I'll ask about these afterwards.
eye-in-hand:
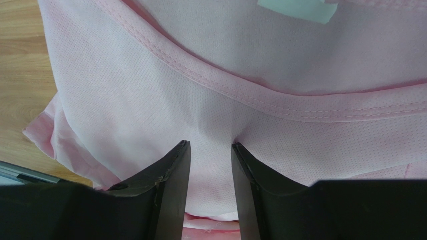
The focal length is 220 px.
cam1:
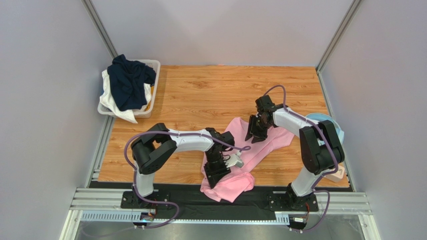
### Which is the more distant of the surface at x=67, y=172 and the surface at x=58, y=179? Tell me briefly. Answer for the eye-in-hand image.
The surface at x=58, y=179 is further away.

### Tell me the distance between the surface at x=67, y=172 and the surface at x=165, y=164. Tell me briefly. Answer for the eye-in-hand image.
Roughly 37.0 cm in a straight line.

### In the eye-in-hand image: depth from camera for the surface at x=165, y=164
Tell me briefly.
That's 9.8 cm.

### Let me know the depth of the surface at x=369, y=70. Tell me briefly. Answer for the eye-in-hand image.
10.3 cm.

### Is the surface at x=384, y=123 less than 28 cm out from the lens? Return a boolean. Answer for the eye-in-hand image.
True

